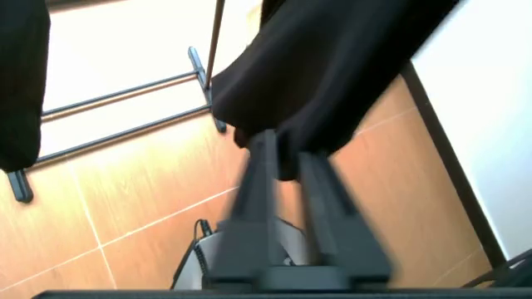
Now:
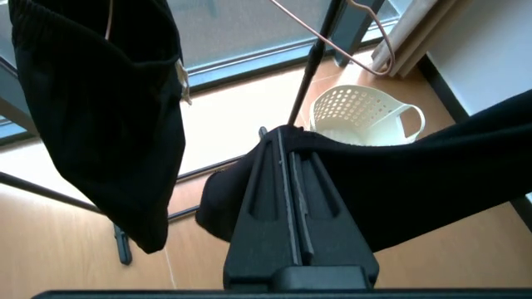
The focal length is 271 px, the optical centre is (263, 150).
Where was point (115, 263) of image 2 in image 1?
[8, 201]
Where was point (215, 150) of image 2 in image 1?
[134, 71]
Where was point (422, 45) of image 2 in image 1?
out of view
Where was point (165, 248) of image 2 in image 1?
[76, 183]
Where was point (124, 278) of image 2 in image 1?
[23, 218]
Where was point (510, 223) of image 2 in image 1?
[427, 151]
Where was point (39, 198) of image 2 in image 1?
out of view
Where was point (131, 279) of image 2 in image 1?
[33, 218]
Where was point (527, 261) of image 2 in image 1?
[434, 183]
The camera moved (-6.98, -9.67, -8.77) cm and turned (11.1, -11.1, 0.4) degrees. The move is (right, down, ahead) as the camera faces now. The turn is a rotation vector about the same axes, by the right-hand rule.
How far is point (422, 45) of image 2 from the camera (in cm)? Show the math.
Same point in image 1: out of view, so can't triangulate
Estimated depth ≈ 128.7 cm
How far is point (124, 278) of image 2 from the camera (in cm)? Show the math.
Same point in image 1: (23, 218)
Lens distortion: small
With the camera's turn undone = (23, 218) rotated by (-11.1, 11.1, -0.4) degrees = (93, 265)
Parallax in x = 93 − 124 = -31 px
Pixels from centre = 93 − 263 = -170 px
Depth = (focal length × move right − pixels from centre × move ahead) ÷ parallax = (271 × (-6.98) − (-170) × (-8.77)) ÷ (-31) = (-1891.58 − 1490.9) ÷ (-31) = -3382.48 ÷ (-31) = 109.1 cm
